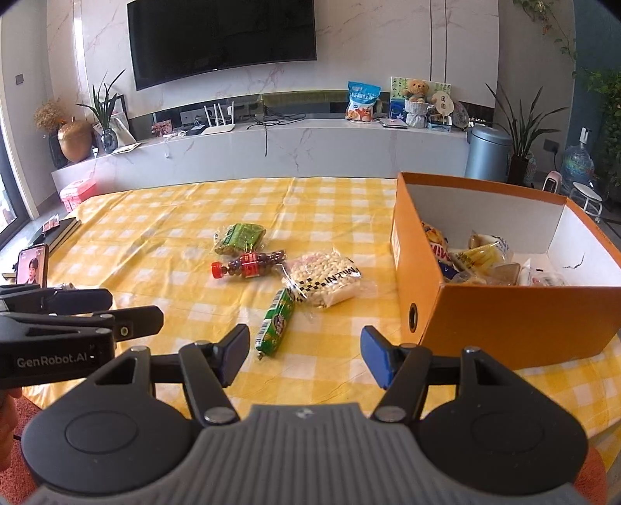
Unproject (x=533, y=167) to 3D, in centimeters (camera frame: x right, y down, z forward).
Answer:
(152.3, -63.7, 143.1)

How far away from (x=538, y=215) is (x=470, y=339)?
27.7 cm

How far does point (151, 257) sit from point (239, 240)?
154mm

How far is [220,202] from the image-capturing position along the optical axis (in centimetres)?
54.3

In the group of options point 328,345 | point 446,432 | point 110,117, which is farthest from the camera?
point 110,117

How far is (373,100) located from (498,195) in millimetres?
1426

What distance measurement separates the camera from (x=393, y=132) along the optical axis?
140.0 cm

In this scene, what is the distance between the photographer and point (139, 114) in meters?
1.643

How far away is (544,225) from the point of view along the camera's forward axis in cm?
33.3

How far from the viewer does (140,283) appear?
36.5 centimetres

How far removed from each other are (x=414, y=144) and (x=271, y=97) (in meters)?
0.885

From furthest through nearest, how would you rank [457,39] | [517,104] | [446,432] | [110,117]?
[110,117] > [517,104] > [457,39] > [446,432]

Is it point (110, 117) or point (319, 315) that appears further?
point (110, 117)

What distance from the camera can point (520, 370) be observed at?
0.225 meters

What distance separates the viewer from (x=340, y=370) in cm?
25.7

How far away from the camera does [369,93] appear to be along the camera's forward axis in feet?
4.764

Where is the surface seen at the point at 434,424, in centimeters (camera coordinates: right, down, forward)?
(2.7, 3.3, 4.9)

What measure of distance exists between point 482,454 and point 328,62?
180.8cm

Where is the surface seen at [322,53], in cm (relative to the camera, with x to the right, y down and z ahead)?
(9.8, -119.7, 136.3)

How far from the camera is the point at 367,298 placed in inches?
12.88

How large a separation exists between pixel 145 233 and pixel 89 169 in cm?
188.3

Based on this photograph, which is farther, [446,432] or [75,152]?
[75,152]

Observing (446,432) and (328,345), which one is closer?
(446,432)
